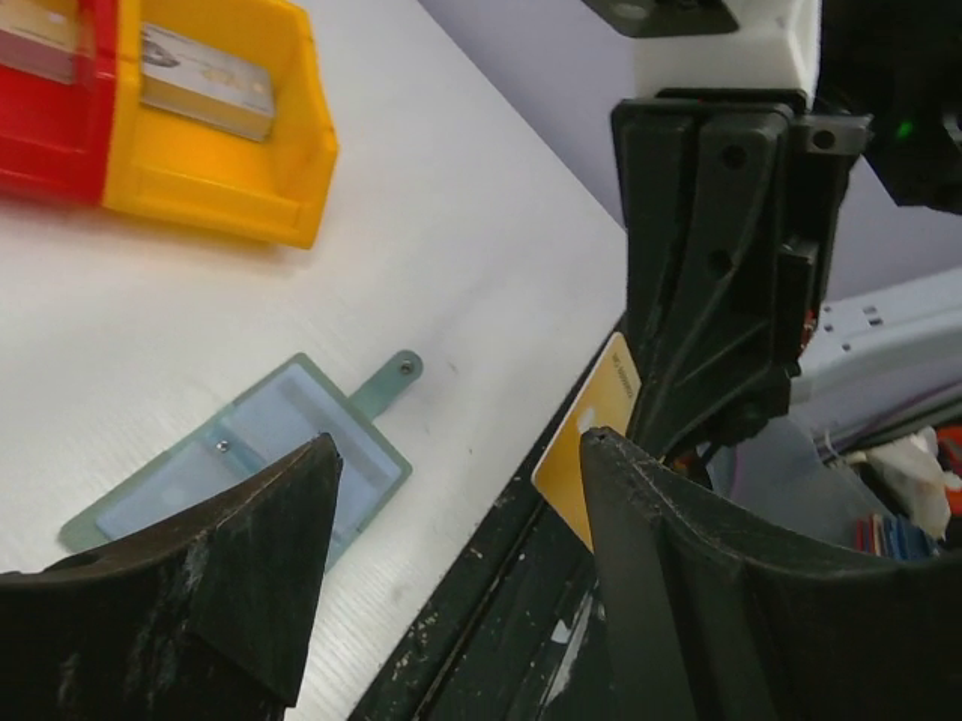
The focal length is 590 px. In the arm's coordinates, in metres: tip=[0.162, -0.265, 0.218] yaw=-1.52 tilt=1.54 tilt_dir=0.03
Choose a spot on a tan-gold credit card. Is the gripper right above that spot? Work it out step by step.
Tan-gold credit card: at (603, 404)
Where the gripper would land: (236, 619)
Offset right in the image: about 0.049 m
Offset up in the image: about 0.028 m
Image right, in the arm's axes = (cos(yaw), sin(yaw)) = (cos(-1.52), sin(-1.52)) = (0.051, -0.999)
Image up, in the arm's axes = (-sin(yaw), cos(yaw)) = (0.999, 0.051)
Move = offset right * image right + offset up * image up = 0.049 * (0.051, -0.999) + 0.028 * (0.999, 0.051) = (0.030, -0.048) m
Goal = tip + move = (0.162, -0.265) + (0.030, -0.048) = (0.192, -0.313) m
Distance to move = sqrt(0.030^2 + (-0.048)^2) = 0.057 m
Lined up (within 0.02 m)? 0.057 >= 0.02, so no
